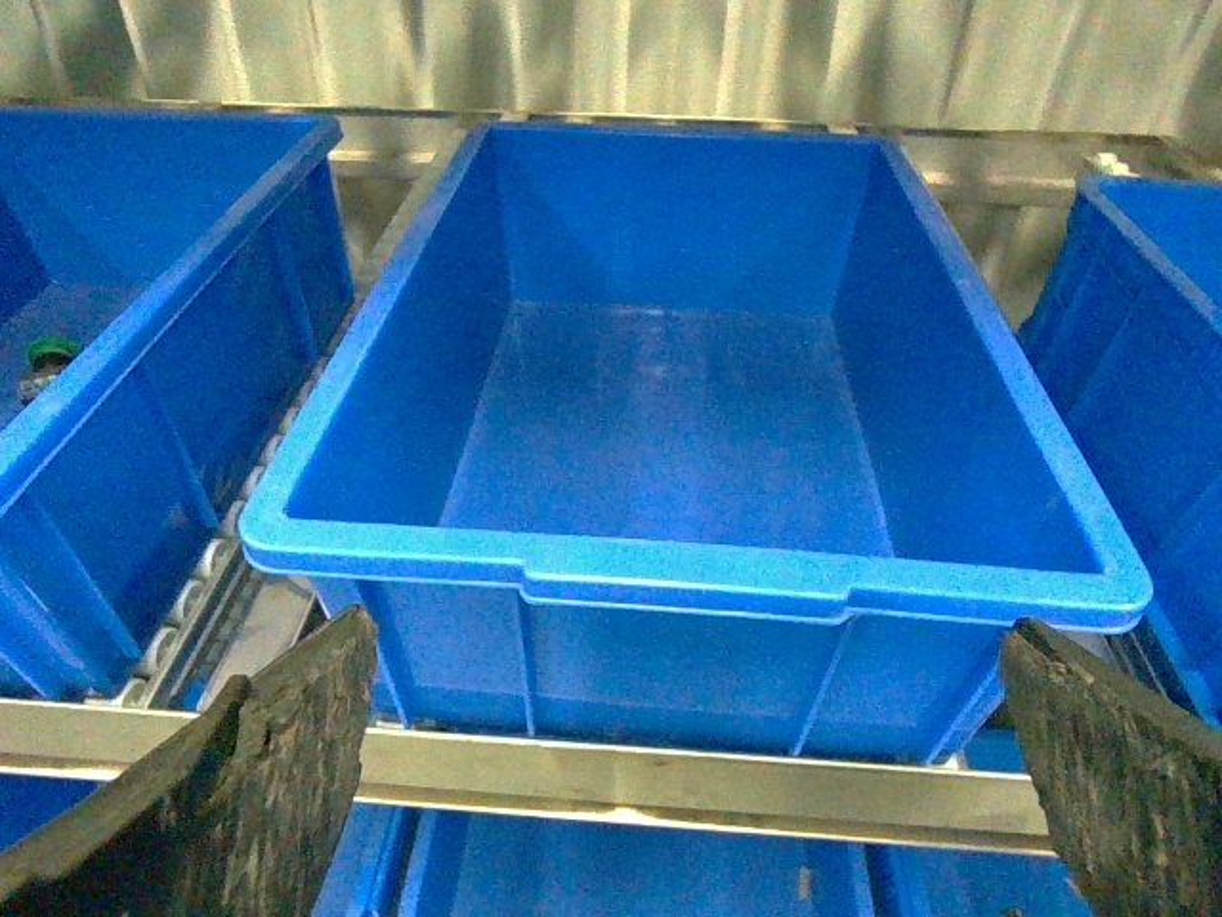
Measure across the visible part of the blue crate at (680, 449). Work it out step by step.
True size ≈ 34.4 cm
Edge pixels: (301, 415), (1078, 460)
Size in the image = √((1078 − 301)² + (460 − 415)²) = 778 px
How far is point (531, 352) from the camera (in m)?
0.695
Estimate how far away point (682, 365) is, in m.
0.680
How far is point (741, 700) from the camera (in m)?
0.354
